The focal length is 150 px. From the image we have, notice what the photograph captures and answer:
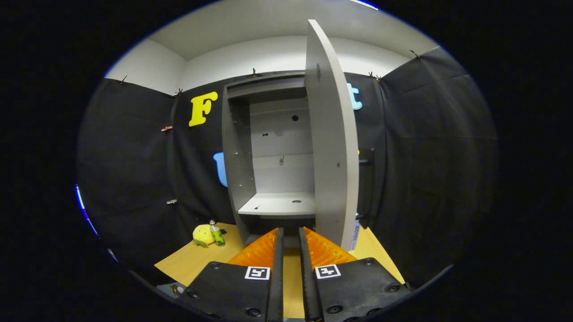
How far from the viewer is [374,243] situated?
59.1 centimetres

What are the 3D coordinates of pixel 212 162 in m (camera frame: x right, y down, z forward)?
(-0.556, -0.040, 0.950)

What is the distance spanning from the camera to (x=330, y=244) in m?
0.099

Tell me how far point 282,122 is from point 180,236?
4.340 feet

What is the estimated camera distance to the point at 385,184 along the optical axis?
3.223ft

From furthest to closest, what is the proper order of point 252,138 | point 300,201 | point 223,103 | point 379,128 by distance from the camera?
point 379,128 > point 252,138 > point 300,201 > point 223,103

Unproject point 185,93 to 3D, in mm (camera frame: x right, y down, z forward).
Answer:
(-930, -746, 887)

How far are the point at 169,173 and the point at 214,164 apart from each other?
1.462 feet

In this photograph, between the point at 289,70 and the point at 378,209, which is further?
the point at 378,209

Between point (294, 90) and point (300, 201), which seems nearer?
point (294, 90)

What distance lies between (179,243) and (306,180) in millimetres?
1240

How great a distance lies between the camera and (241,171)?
2.155 feet

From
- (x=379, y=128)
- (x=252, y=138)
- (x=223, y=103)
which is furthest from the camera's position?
(x=379, y=128)

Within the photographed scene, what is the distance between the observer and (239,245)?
0.695 meters

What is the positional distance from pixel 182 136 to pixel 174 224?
0.844 meters

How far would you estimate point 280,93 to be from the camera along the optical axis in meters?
0.580

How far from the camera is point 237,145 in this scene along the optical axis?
2.017 feet

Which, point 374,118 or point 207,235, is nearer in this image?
point 207,235

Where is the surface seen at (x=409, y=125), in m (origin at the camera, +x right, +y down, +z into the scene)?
(0.792, -0.315, 0.689)

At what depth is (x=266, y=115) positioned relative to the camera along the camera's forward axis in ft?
2.543

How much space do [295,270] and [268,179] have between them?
0.574 m

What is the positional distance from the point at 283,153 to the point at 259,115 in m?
0.291

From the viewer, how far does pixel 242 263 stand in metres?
0.072
